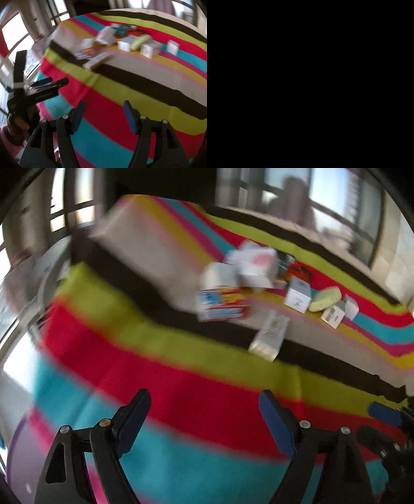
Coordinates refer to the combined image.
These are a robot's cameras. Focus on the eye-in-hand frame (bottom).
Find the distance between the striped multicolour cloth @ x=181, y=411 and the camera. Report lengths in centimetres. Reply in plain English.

The depth of the striped multicolour cloth @ x=181, y=411 is 12.5 cm.

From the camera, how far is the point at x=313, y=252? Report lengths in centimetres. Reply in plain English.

From the lens, the point at x=313, y=252 is about 29.7 cm away.

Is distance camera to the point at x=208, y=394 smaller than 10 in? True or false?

true

